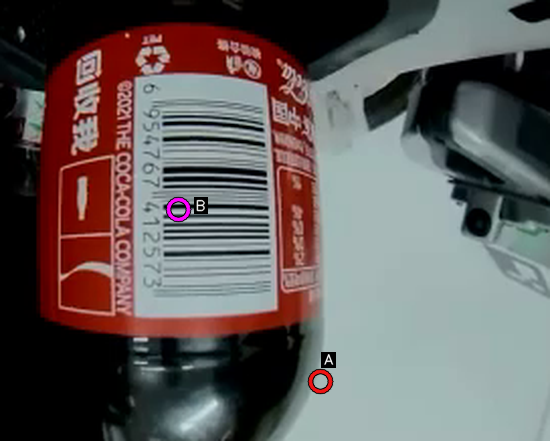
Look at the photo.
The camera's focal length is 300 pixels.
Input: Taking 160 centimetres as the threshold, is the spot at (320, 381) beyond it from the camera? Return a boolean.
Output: False
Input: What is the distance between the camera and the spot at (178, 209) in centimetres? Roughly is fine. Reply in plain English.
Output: 4 centimetres or so.
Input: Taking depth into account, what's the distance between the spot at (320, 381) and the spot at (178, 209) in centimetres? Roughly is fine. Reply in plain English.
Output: Around 94 centimetres.
